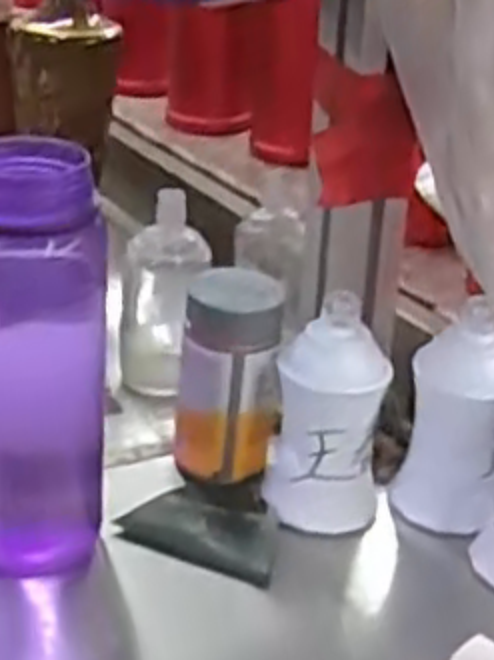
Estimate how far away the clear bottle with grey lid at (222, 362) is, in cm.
62.3
